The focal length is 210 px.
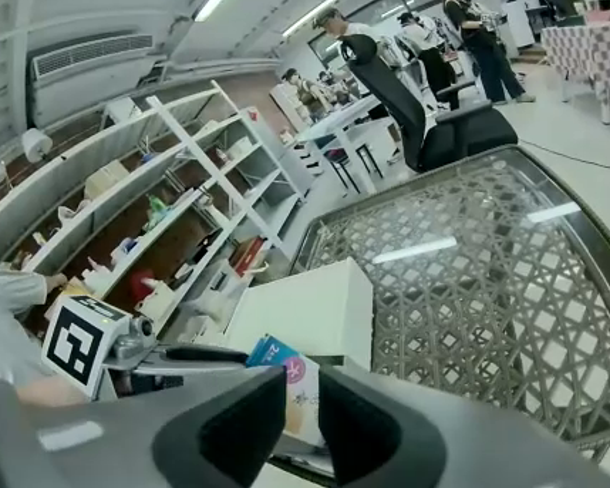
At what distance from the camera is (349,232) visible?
21.56 inches

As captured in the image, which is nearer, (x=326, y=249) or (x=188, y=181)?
(x=326, y=249)

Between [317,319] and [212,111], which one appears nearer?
[317,319]

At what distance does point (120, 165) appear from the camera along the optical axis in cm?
123.2

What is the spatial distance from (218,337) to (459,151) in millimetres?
1780

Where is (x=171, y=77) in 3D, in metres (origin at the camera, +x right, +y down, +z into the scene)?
(-1.730, -2.220, 2.163)

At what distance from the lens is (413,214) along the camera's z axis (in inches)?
17.54

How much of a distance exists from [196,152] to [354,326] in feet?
6.87

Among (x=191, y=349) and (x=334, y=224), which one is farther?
(x=334, y=224)

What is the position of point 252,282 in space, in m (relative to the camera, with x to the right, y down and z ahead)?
(-0.505, 0.365, 1.984)

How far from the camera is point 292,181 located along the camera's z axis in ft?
9.40

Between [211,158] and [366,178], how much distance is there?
6.757ft

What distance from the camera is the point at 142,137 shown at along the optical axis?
177.8cm

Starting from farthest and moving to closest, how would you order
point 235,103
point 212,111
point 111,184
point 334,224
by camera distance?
point 235,103 > point 212,111 > point 111,184 > point 334,224

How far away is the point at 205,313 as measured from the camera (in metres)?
1.49

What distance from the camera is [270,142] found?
2836mm

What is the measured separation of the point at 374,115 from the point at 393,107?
4.070ft

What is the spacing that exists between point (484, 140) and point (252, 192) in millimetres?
2110

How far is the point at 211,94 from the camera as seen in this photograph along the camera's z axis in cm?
214.6

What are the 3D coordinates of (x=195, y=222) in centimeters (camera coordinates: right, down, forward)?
(-124.3, -25.6, 227.4)

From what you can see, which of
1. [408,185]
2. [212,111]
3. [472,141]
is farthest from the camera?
[212,111]

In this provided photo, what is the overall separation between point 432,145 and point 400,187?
710mm

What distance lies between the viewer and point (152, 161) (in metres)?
1.44
